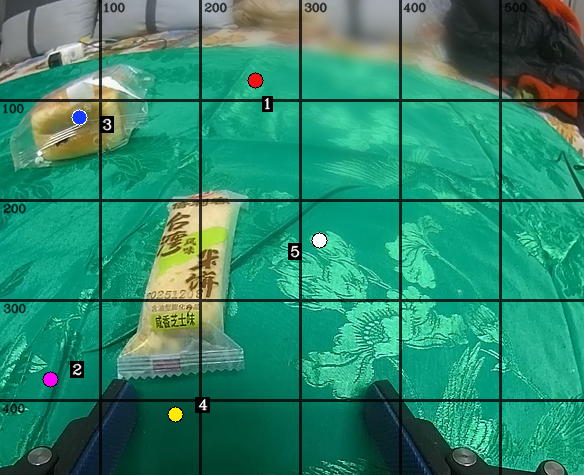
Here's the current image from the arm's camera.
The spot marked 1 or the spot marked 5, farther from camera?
spot marked 1
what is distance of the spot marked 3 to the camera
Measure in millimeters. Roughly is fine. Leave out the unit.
202
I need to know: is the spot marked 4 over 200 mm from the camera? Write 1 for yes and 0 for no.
0
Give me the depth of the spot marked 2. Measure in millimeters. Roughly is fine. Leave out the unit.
103
